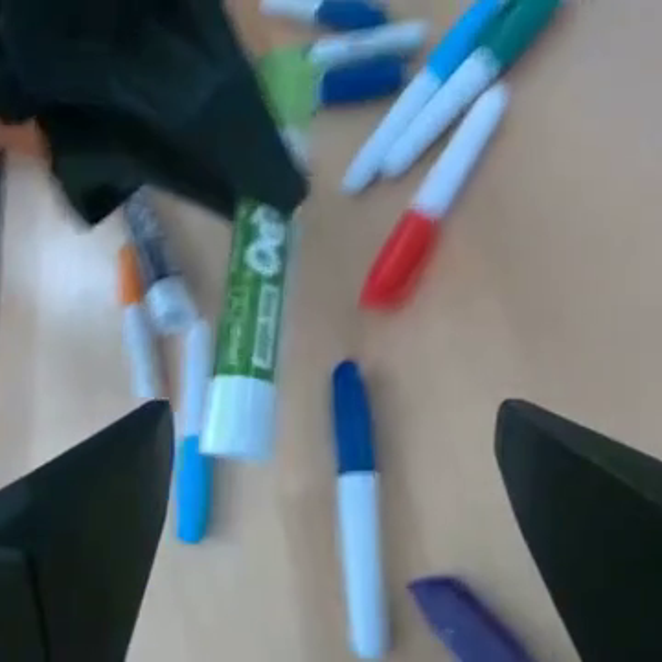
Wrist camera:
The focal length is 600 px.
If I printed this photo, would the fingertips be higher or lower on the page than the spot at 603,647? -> higher
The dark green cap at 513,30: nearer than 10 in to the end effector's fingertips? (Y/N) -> Y
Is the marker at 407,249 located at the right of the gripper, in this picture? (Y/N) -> Y
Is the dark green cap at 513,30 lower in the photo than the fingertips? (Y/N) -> N
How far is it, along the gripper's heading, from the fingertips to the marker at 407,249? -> ~10.2 cm
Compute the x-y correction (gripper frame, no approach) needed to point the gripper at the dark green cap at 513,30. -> right 6.8 cm / up 8.0 cm
